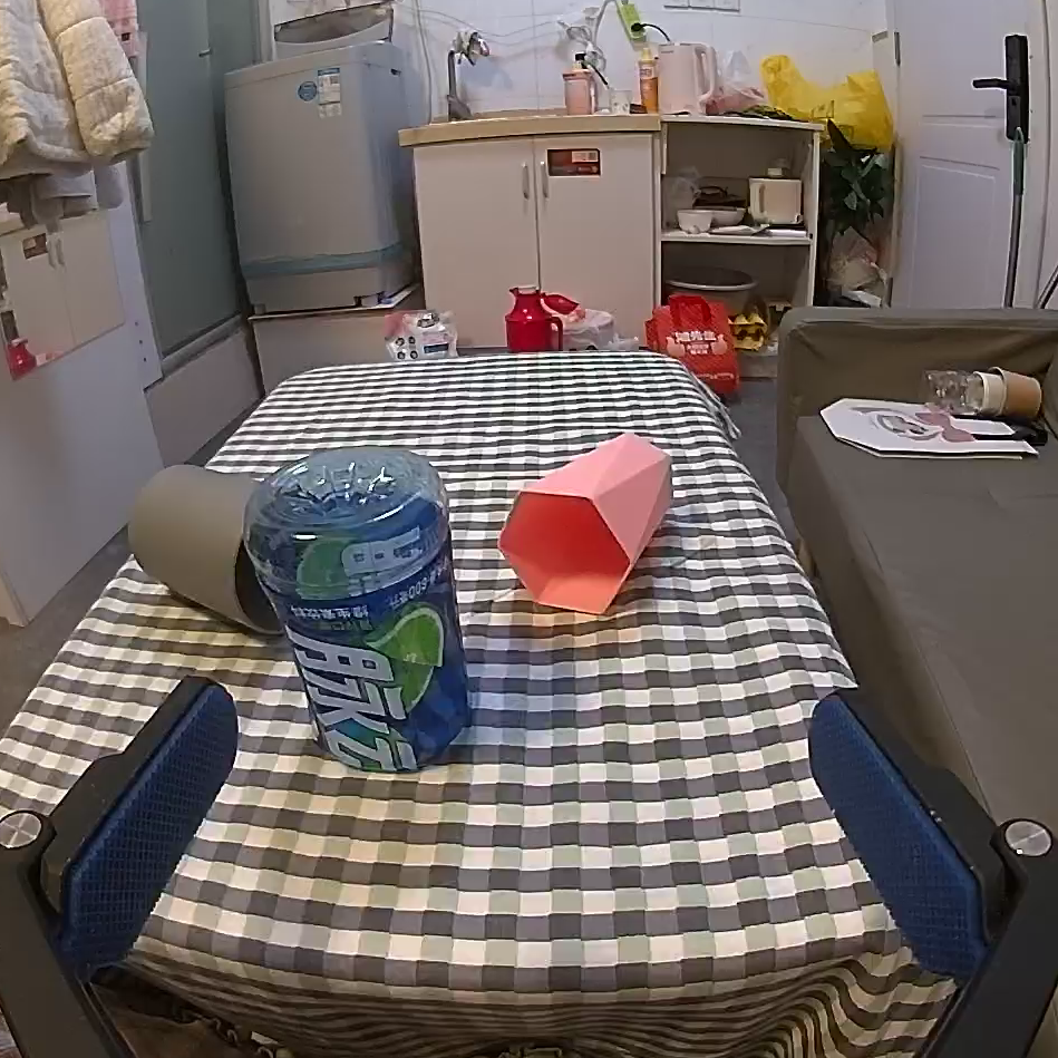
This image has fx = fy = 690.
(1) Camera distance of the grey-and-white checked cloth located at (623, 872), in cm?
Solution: 20.2 cm
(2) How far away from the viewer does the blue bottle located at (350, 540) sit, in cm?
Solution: 20.3 cm
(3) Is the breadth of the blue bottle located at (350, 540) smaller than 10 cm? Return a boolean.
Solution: true
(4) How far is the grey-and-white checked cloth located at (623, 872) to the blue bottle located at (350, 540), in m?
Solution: 0.141 m
